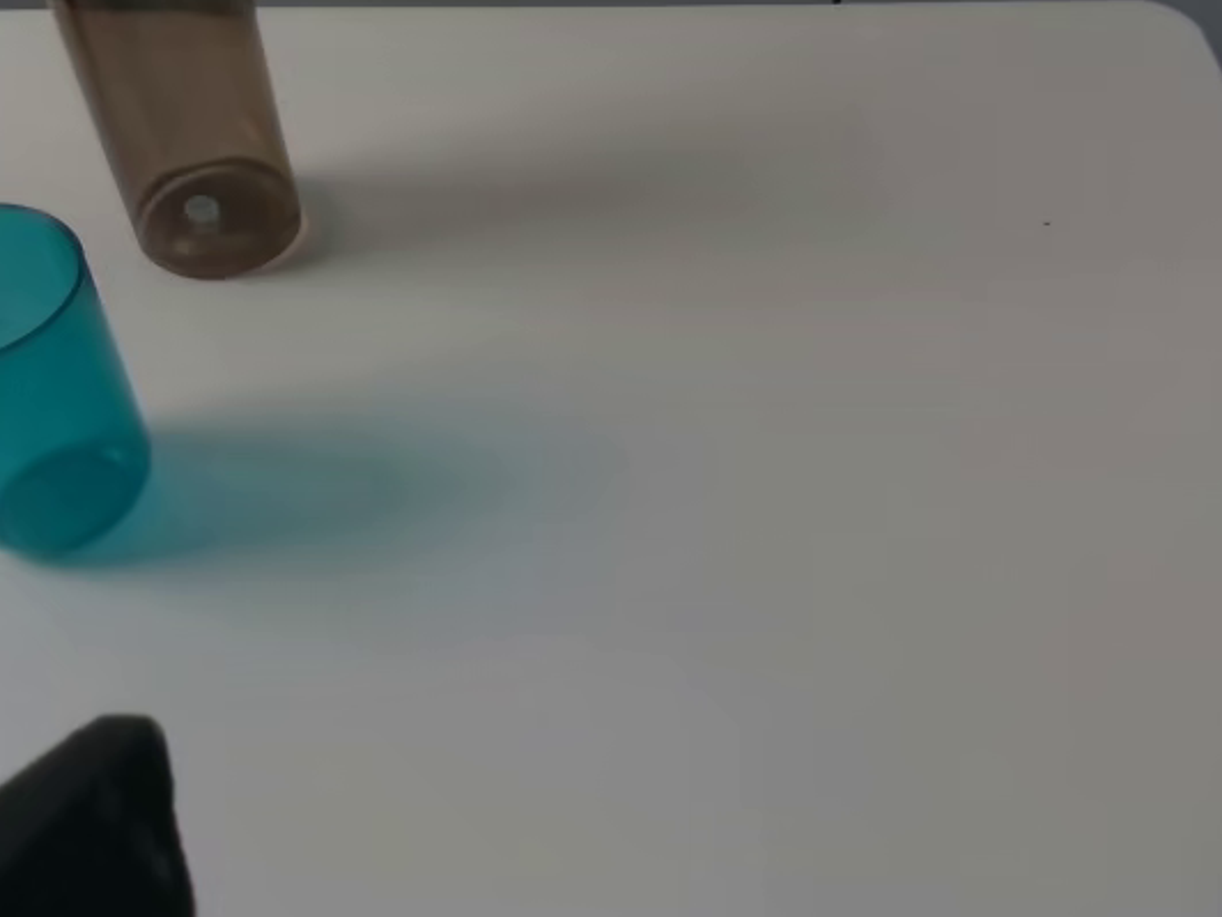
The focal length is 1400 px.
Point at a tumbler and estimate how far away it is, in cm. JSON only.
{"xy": [21, 382], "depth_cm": 38.8}
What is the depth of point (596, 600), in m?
0.43
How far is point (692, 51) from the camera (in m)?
0.62
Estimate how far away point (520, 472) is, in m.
0.47
